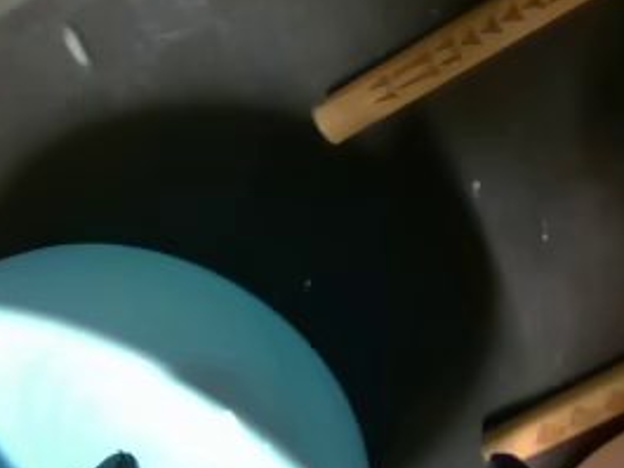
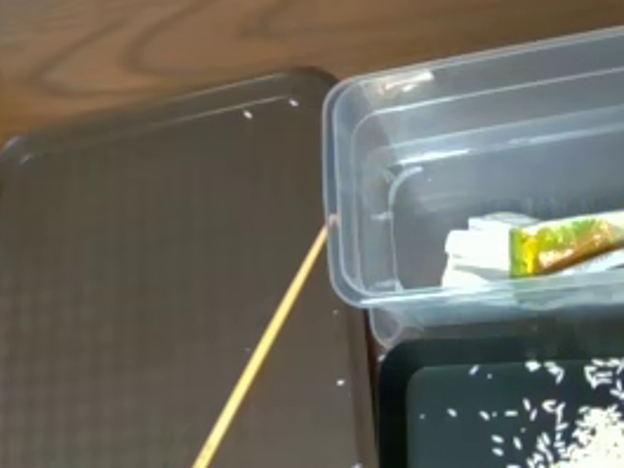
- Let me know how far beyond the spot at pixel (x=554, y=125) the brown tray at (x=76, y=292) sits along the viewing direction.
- 7.8 centimetres
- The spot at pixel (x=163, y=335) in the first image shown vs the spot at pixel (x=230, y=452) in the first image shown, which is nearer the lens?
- the spot at pixel (x=163, y=335) in the first image shown
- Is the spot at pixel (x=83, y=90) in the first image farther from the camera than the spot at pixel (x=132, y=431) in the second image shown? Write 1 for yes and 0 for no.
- 0
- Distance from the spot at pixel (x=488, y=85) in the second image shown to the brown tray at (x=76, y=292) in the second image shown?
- 32.2 centimetres
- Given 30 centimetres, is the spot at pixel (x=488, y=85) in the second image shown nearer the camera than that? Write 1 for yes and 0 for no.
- 0
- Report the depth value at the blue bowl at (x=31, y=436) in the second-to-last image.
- 17.3 centimetres
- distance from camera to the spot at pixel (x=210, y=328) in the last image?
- 51.3 centimetres
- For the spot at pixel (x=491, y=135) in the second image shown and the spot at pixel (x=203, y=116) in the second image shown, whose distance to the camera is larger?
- the spot at pixel (x=203, y=116) in the second image shown
